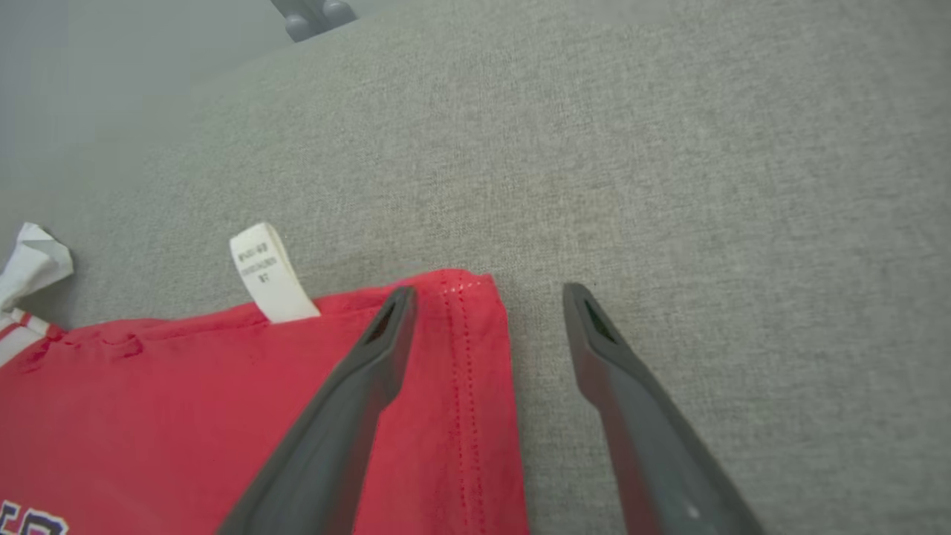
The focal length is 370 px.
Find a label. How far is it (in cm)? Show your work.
Position in the image: (258, 253)
Edges: (246, 230), (293, 319)
Size in pixels = √((293 - 246)² + (319 - 230)²) = 101 px
True size ≈ 3.5 cm
Depth = focal length × true size / size in pixels = 370 × 3.5 / 101 = 12.8 cm
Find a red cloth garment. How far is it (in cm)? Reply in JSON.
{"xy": [153, 403], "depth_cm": 15.9}
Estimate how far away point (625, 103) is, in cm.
14.7
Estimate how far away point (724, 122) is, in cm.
13.2
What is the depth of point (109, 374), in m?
0.174
